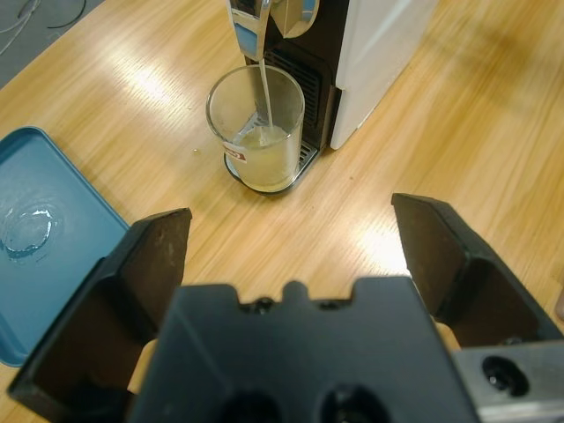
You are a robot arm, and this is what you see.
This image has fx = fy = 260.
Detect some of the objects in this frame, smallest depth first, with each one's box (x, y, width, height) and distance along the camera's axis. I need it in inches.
white coffee machine: [226, 0, 211, 171]; 6.6 in
blue plastic tray: [0, 127, 128, 239]; 11.0 in

